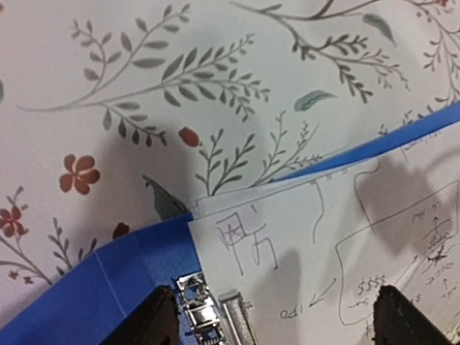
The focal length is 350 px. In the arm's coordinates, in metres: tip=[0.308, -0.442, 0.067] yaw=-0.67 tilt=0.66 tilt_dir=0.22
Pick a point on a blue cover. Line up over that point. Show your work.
Blue cover: at (65, 323)
Going straight down, the gripper lands at: (218, 255)
Error right in the picture ≈ -0.068 m
Error up in the picture ≈ -0.026 m
Picture right, in the arm's axes = (cos(yaw), sin(yaw)) = (cos(-0.67), sin(-0.67)) = (0.784, -0.621)
Picture up, in the arm's axes = (-sin(yaw), cos(yaw)) = (0.621, 0.784)
Move = error right × picture right + error up × picture up = -0.068 × (0.784, -0.621) + (-0.026) × (0.621, 0.784) = (-0.069, 0.022) m
Goal = tip + move = (0.308, -0.442) + (-0.069, 0.022) = (0.239, -0.420) m
Distance to move = √((-0.069)² + 0.022²) = 0.072 m
Lined up before the move (within 0.02 m)? 0.072 ≥ 0.02, so no
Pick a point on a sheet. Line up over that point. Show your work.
Sheet: at (309, 249)
Going straight down, the gripper lands at: (218, 255)
Error right in the picture ≈ 0.045 m
Error up in the picture ≈ -0.002 m
Picture right, in the arm's axes = (cos(yaw), sin(yaw)) = (cos(-0.67), sin(-0.67)) = (0.784, -0.621)
Picture up, in the arm's axes = (-sin(yaw), cos(yaw)) = (0.621, 0.784)
Move = error right × picture right + error up × picture up = 0.045 × (0.784, -0.621) + (-0.002) × (0.621, 0.784) = (0.034, -0.030) m
Goal = tip + move = (0.308, -0.442) + (0.034, -0.030) = (0.342, -0.472) m
Distance to move = √(0.034² + (-0.030)²) = 0.045 m
Lined up before the move (within 0.02 m)? 0.045 ≥ 0.02, so no
